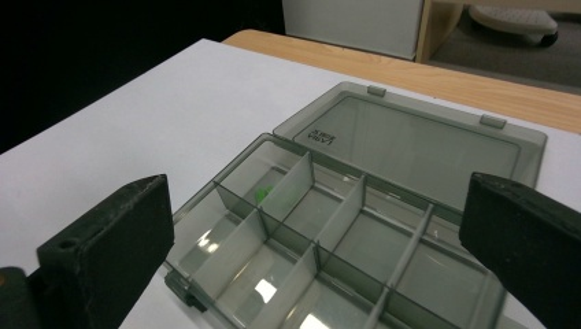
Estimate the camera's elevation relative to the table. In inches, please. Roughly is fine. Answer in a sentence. It's 8 in up.
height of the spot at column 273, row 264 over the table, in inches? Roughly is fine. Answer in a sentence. It's 0 in up.
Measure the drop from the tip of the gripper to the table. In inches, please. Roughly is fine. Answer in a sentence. I'd estimate 5 in.
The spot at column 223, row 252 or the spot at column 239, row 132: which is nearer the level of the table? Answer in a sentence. The spot at column 239, row 132 is lower.
